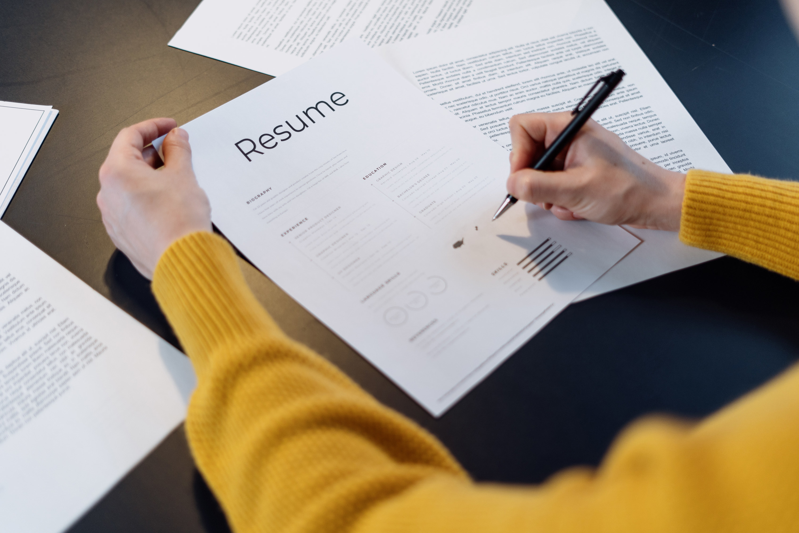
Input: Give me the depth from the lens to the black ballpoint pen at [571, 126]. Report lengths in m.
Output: 0.436 metres
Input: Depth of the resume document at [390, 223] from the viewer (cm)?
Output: 45.0 centimetres
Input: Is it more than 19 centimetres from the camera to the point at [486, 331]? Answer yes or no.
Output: yes
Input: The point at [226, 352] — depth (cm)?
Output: 35.4 centimetres
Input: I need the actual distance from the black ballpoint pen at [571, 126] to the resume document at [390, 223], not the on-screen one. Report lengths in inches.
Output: 5.7 inches
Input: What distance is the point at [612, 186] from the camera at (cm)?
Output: 43.6 centimetres
